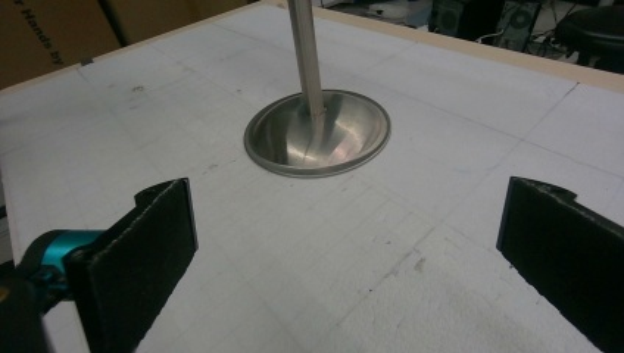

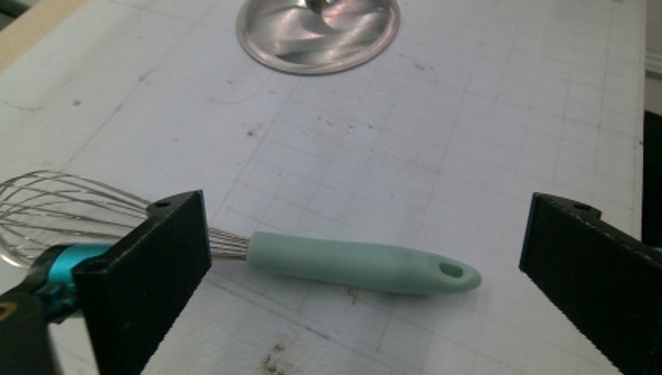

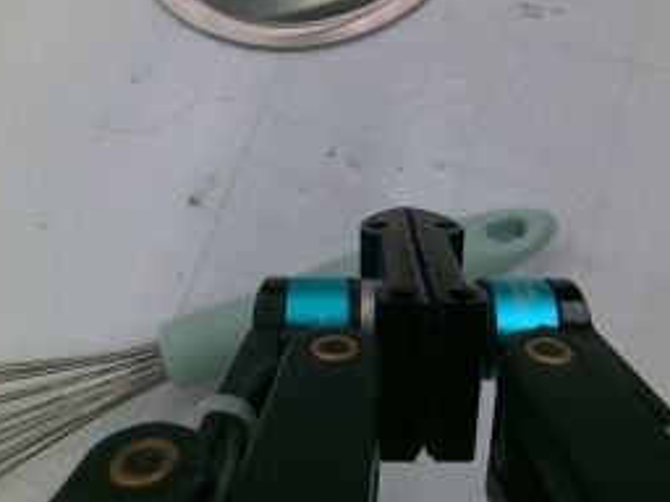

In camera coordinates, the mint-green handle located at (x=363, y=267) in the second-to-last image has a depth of 18 cm.
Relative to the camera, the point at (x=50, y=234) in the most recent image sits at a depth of 21 cm.
